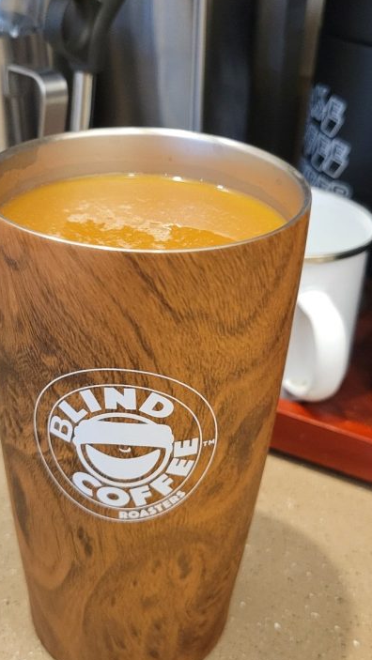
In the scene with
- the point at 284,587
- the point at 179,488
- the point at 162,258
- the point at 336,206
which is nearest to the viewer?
the point at 162,258

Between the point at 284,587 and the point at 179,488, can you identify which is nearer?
the point at 179,488

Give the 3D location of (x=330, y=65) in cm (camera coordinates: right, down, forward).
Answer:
(10, -19, 55)

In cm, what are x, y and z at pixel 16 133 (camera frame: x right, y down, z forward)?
(-12, -13, 53)

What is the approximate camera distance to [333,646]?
0.37m

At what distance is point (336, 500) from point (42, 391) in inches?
9.7

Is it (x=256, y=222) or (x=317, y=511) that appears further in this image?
(x=317, y=511)

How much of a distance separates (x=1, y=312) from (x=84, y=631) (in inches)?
6.1

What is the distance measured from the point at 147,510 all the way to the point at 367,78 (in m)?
0.36

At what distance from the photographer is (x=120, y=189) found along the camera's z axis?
31cm

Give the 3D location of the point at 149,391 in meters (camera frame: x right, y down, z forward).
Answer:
(-0.01, 0.02, 0.25)

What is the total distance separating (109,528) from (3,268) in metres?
0.11

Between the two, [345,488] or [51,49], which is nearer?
[345,488]

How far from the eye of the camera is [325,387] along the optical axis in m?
0.46

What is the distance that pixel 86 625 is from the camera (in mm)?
331

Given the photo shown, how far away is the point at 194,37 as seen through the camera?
0.52 meters

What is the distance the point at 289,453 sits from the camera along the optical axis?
48cm

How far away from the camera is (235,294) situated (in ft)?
0.81

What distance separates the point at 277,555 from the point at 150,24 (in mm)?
358

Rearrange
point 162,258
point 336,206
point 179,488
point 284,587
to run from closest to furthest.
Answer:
1. point 162,258
2. point 179,488
3. point 284,587
4. point 336,206

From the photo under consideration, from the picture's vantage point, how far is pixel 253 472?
0.99ft

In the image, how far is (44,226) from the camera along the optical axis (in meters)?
0.28

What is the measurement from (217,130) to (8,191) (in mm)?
321
